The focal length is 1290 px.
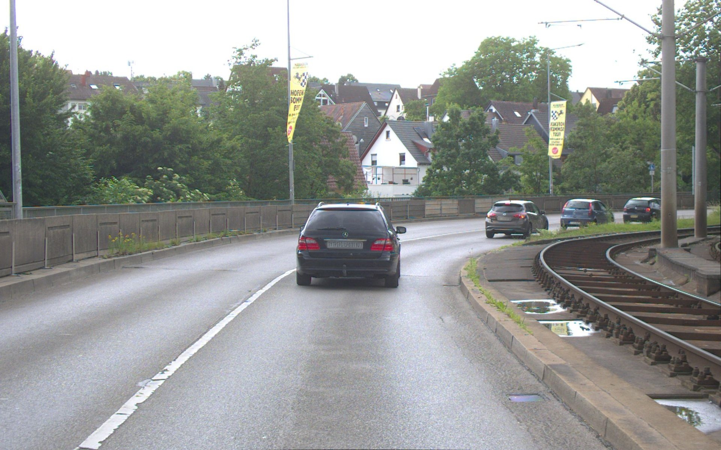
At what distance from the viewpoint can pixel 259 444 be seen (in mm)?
8131

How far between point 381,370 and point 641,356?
238cm

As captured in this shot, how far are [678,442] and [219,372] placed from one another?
16.7 feet

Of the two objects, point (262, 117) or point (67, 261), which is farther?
point (262, 117)

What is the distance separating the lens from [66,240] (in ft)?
76.0

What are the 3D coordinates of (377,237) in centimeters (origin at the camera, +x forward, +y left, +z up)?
(2127, -32, -28)

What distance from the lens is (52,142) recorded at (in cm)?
4803

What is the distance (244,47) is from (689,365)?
5583 cm

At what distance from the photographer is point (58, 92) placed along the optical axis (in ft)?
160

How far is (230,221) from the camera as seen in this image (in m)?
40.4

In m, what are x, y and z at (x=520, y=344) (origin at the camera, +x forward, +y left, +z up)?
(13.37, -1.69, -1.28)

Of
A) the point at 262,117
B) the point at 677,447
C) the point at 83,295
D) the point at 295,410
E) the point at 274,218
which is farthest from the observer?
the point at 262,117

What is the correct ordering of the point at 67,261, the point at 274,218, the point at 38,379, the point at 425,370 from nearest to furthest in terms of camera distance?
the point at 38,379
the point at 425,370
the point at 67,261
the point at 274,218

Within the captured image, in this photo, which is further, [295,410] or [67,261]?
[67,261]

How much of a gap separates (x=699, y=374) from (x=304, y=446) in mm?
3683

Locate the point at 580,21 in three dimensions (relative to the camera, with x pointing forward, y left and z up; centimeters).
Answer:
(3254, -563, 501)

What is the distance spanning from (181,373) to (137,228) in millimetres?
18543

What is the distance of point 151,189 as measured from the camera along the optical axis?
52.4m

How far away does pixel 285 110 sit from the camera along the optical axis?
62094 mm

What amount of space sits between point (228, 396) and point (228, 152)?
157 ft

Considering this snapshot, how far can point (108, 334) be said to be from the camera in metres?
14.4

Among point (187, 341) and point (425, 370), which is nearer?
point (425, 370)

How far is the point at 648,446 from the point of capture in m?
7.39
